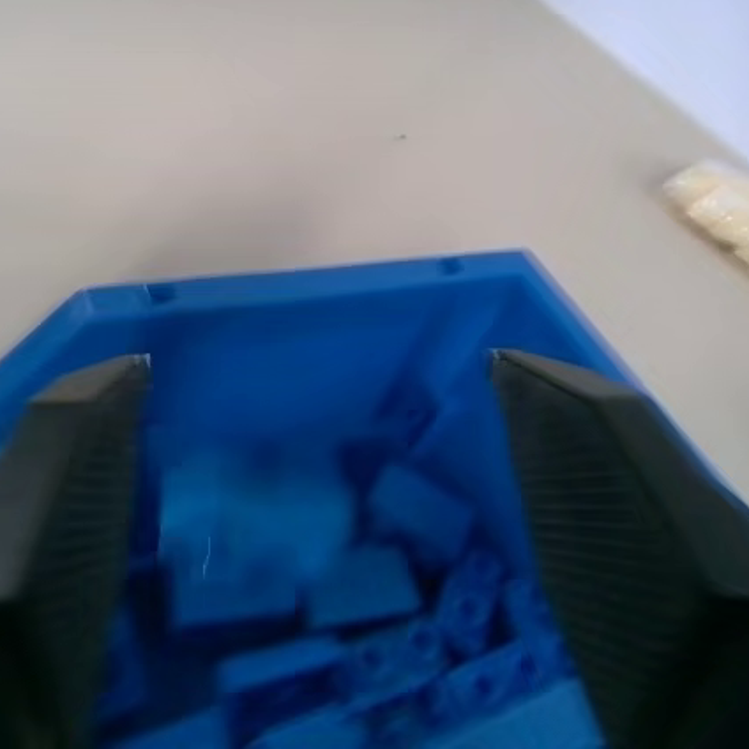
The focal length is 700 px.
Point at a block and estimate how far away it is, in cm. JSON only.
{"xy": [368, 585], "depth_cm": 19.1}
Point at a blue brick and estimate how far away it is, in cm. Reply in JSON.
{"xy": [269, 686], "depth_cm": 16.8}
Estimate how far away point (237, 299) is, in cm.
16.5
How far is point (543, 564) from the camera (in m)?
0.085
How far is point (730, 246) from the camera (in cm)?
45.7
